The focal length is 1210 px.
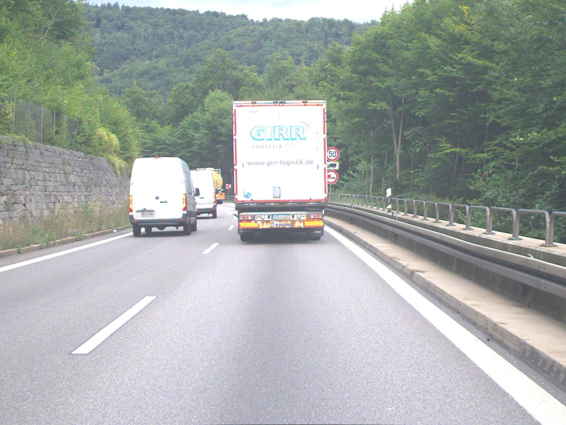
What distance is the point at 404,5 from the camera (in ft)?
217

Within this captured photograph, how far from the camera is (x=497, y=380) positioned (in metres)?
9.66

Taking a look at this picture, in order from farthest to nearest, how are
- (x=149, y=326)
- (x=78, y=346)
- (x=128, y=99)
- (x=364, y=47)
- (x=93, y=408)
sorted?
(x=128, y=99)
(x=364, y=47)
(x=149, y=326)
(x=78, y=346)
(x=93, y=408)

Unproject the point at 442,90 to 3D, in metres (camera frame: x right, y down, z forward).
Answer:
(7.47, -5.70, 56.81)

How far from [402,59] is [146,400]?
56858 mm

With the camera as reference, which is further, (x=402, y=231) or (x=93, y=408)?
(x=402, y=231)

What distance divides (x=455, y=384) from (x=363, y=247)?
834 inches

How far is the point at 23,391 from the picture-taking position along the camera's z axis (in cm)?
903

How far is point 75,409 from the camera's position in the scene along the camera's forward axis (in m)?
8.38

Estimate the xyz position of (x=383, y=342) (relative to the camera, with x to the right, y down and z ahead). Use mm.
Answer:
(1004, 1285, 12048)

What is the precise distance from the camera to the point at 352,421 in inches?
315

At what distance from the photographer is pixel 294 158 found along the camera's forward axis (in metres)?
32.3

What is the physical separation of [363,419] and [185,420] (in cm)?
118

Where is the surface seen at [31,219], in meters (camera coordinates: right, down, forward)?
(-6.91, 0.20, 33.31)

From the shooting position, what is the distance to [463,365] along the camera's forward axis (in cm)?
1045

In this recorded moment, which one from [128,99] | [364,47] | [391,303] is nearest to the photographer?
[391,303]

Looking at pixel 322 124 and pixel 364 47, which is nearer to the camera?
pixel 322 124

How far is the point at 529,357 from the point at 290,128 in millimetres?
21924

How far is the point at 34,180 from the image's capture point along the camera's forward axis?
37.1 meters

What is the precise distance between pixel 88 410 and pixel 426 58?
157ft

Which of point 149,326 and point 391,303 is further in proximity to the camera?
point 391,303

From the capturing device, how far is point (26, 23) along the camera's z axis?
49.5m

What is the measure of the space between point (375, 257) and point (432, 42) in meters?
29.1
